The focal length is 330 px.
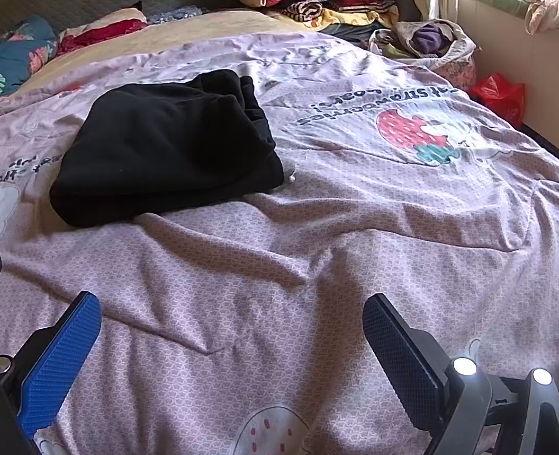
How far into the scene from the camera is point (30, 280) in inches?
7.65

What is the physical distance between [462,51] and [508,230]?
1.352m

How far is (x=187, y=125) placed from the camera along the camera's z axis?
269mm

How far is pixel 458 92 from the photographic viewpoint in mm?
405

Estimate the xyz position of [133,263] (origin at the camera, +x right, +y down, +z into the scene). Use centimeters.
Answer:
(-10.2, 2.6, 21.2)

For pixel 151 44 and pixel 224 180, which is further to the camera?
pixel 151 44

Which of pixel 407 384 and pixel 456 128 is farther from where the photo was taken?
pixel 456 128

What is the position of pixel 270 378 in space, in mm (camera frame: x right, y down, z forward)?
(-3, 85, 169)

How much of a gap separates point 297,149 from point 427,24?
59.80 inches

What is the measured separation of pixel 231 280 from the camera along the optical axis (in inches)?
8.18

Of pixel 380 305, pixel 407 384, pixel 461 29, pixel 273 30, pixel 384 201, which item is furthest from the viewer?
pixel 461 29

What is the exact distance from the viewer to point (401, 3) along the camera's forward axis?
141.9 centimetres

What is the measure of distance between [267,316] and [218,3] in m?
2.083

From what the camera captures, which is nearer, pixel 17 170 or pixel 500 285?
pixel 500 285

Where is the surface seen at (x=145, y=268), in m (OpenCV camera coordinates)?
(-0.092, 0.029, 0.210)

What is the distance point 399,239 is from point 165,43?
106.0 cm

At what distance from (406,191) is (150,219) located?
20.9cm

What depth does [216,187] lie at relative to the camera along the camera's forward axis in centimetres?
25.1

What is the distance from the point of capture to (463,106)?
37.0 centimetres

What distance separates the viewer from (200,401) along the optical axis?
0.521ft

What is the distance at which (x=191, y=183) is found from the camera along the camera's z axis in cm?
24.0

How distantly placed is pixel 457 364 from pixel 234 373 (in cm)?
13.2

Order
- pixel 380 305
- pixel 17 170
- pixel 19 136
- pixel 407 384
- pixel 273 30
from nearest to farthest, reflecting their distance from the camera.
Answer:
pixel 407 384 < pixel 380 305 < pixel 17 170 < pixel 19 136 < pixel 273 30
